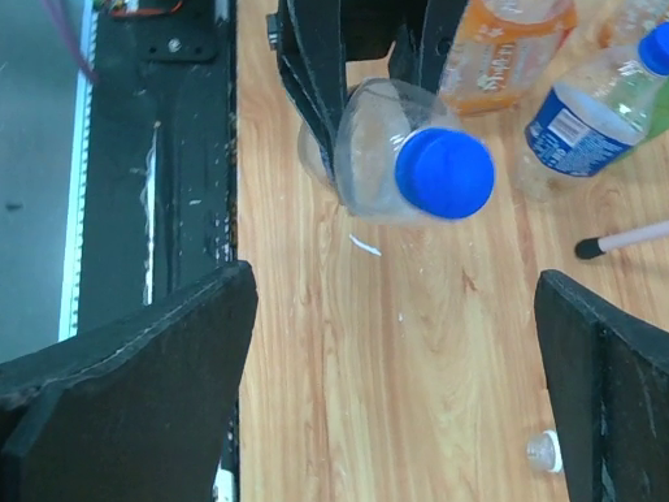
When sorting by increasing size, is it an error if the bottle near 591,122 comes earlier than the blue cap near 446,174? Yes.
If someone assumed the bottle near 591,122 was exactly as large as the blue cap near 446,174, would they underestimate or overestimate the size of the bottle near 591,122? Underestimate.
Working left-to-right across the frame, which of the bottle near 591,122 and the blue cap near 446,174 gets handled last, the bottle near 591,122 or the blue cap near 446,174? The bottle.
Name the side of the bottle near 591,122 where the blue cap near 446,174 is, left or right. Left.
